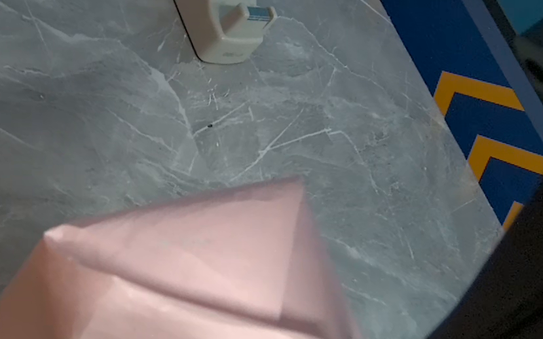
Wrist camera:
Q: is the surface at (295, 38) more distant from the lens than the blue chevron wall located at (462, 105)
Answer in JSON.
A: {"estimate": false}
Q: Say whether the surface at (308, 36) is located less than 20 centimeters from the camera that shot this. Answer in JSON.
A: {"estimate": false}
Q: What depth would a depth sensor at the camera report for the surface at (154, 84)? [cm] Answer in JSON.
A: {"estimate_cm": 29.1}
